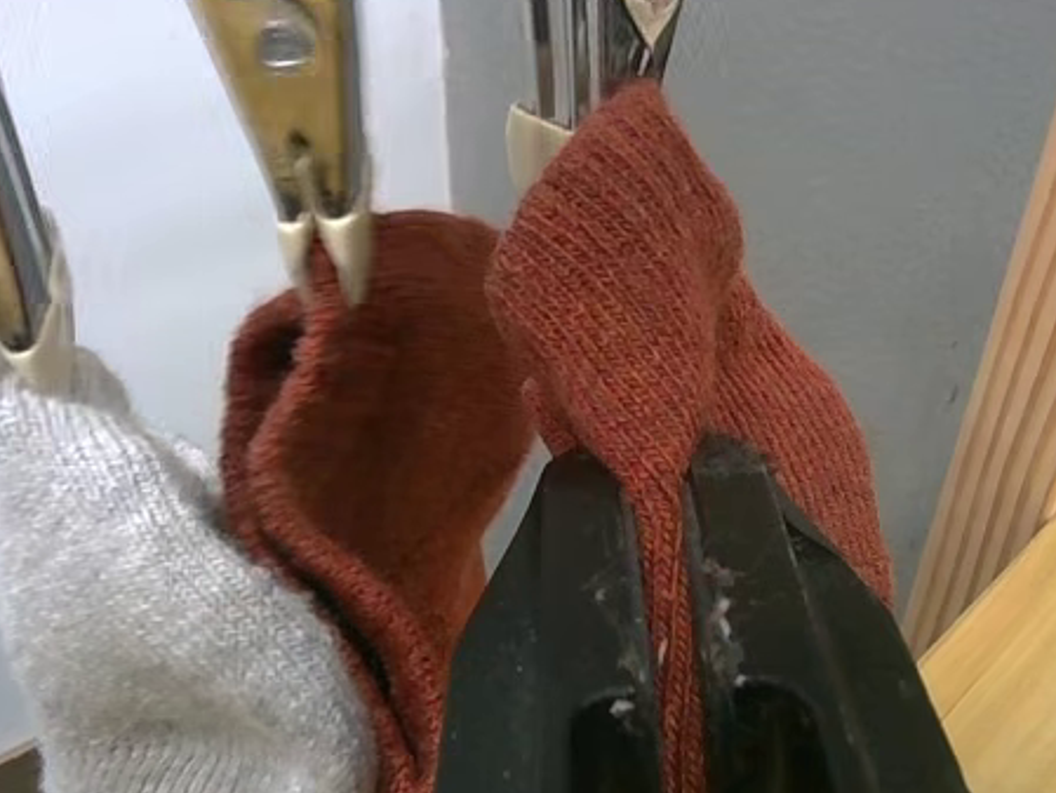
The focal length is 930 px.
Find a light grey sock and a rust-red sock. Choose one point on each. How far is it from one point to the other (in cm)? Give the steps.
Light grey sock: pixel (205, 740), depth ≈ 9.6 cm
Rust-red sock: pixel (650, 347), depth ≈ 8.6 cm
Difference across the image ≈ 6.1 cm
Depth difference = 9.6 − 8.6 = 1.0 cm
Distance = √(difference across the image² + depth difference²) = √(6.1² + 1.0²) = 6.2 cm
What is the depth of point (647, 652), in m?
0.07
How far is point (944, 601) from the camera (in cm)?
38.7
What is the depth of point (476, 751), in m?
0.06
